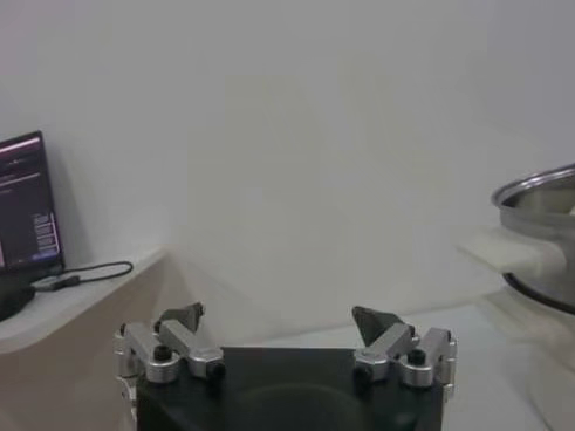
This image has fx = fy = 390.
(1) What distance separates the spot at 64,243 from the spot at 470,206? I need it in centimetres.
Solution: 72.0 cm
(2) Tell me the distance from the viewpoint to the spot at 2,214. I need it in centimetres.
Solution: 67.9 cm
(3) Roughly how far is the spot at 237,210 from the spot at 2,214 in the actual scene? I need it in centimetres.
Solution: 44.2 cm
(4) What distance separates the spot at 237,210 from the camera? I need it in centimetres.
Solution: 66.3 cm
